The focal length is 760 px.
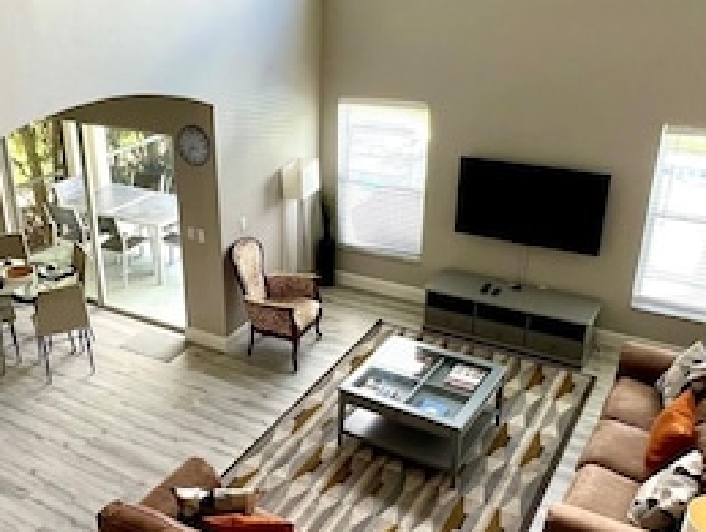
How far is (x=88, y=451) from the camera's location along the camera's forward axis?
6103mm

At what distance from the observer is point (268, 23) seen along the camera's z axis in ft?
24.0

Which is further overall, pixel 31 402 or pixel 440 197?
pixel 440 197

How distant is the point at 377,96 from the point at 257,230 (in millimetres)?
1946

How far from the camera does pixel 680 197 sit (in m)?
7.44

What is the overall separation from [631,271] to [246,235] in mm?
3682

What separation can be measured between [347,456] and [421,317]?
261 centimetres

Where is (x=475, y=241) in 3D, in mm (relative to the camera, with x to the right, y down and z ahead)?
(1212, -260, 8318)

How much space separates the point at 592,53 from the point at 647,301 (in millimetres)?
2409

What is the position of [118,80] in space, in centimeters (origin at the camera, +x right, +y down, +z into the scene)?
(-182, -143, 560)

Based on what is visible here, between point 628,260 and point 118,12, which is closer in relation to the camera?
point 118,12

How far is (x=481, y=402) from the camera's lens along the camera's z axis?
20.0 feet

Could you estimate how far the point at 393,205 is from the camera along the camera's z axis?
870 cm

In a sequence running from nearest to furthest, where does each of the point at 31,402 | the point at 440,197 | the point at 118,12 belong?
the point at 118,12
the point at 31,402
the point at 440,197

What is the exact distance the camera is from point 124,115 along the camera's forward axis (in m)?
7.20

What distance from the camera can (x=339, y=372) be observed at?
7457 millimetres

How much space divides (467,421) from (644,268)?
2879 mm

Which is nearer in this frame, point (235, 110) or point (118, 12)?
point (118, 12)

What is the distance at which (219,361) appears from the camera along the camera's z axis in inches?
297

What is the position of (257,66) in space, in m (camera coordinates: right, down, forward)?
(-0.97, -1.92, 7.26)

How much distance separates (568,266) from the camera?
8006 mm

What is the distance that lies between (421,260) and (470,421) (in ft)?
9.93

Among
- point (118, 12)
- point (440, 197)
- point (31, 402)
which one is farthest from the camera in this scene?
point (440, 197)
